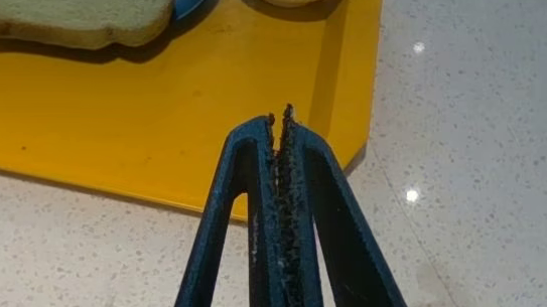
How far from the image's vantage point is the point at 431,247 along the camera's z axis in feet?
1.330

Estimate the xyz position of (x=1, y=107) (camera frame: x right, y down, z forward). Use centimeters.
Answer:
(-18.8, -3.2, 42.9)

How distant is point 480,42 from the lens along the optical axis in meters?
0.522

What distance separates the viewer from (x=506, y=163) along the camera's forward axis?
0.452m

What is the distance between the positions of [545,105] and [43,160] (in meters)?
0.358

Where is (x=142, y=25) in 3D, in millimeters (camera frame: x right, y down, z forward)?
(-92, -88, 444)

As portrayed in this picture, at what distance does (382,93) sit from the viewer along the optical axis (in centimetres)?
47.8

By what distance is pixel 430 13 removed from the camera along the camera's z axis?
0.536 metres

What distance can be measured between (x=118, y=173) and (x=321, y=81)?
6.25 inches

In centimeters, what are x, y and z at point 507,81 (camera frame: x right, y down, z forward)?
(17.2, -5.3, 49.9)

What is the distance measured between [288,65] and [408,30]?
0.355ft

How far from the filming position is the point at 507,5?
55.3 cm

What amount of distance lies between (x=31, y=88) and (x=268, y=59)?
0.172 meters

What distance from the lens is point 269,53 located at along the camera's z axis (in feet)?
1.593

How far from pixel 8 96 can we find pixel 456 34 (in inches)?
13.52

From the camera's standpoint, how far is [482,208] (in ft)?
1.404

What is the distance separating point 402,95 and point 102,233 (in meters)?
0.237

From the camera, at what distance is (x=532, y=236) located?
0.421m
